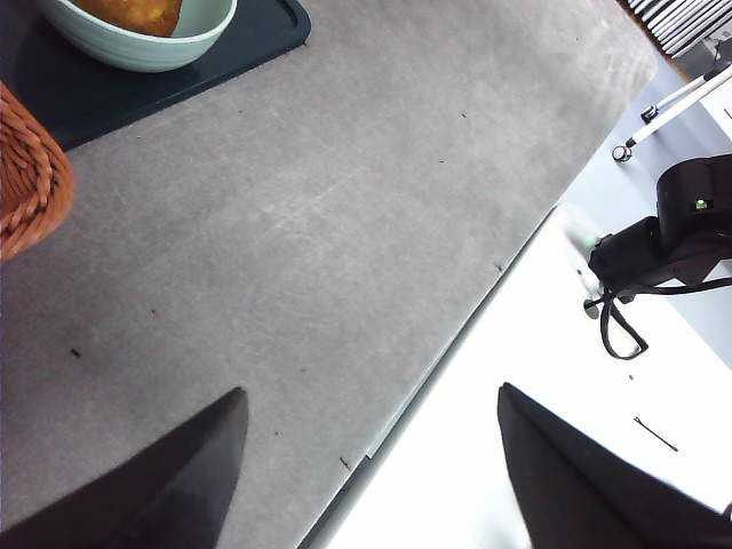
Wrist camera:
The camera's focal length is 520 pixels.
- far object the spot at [280, 416] vs the spot at [419, 101]: spot at [419, 101]
- sensor-to-spot at [320, 361] distance (cm): 32.8
- straight-line distance the spot at [524, 313] to the spot at [419, 101] (cm): 21.6
- the spot at [524, 313] distance from viewpoint (cm): 43.7
- the spot at [446, 232] z distance from camera (cm): 43.1
- distance camera to the spot at [567, 325] (cm): 45.8
